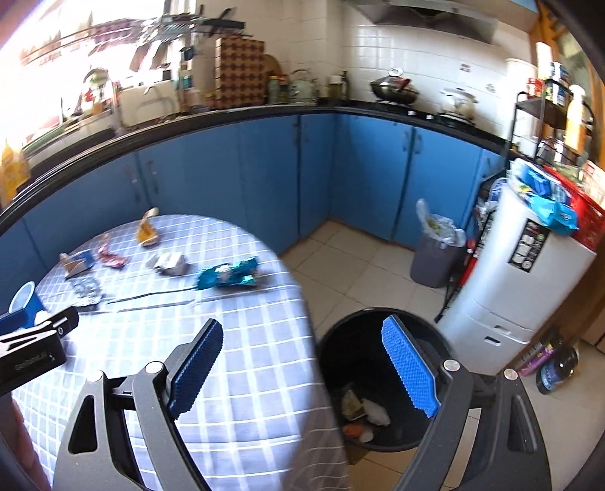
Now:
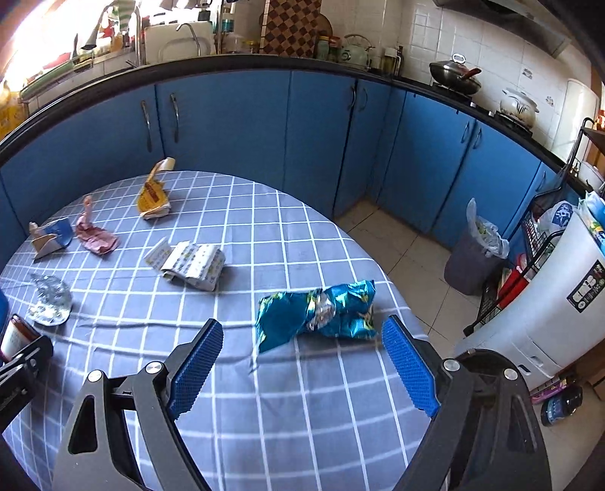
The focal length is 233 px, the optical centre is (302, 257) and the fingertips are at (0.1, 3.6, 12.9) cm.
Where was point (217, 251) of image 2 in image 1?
[184, 255]
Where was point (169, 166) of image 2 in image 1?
[155, 213]
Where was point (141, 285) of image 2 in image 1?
[145, 278]
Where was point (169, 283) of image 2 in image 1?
[160, 275]
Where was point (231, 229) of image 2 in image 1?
[194, 245]
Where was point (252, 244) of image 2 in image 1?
[204, 251]
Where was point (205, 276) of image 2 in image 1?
[176, 267]
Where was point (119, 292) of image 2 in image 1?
[131, 283]
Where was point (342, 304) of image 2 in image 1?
[236, 268]
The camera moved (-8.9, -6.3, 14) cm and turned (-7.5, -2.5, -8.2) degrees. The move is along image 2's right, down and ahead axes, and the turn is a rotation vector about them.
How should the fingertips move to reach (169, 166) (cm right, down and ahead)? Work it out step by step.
Match in image 1: (155, 213)
Lens distortion: too large to triangulate
Depth by eye ≈ 22.0 cm
Right of the camera ≈ -15.1 cm
Down from the camera ≈ -10.4 cm
From the fingertips = (right, down, depth) − fingertips = (-15.1, -10.4, 22.0) − (0.1, 3.6, 12.9) = (-15.2, -14.0, 9.1) cm
Between the fingers? no
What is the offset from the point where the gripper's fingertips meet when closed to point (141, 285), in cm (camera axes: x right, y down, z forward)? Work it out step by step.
Match in image 1: (145, 278)
Lens distortion: too large to triangulate
Depth by eye ≈ 15.9 cm
Right of the camera ≈ -13.3 cm
Down from the camera ≈ 2.4 cm
From the fingertips = (right, down, depth) − fingertips = (-13.3, 2.4, 15.9) − (0.1, 3.6, 12.9) = (-13.4, -1.2, 3.0) cm
Between the fingers? no
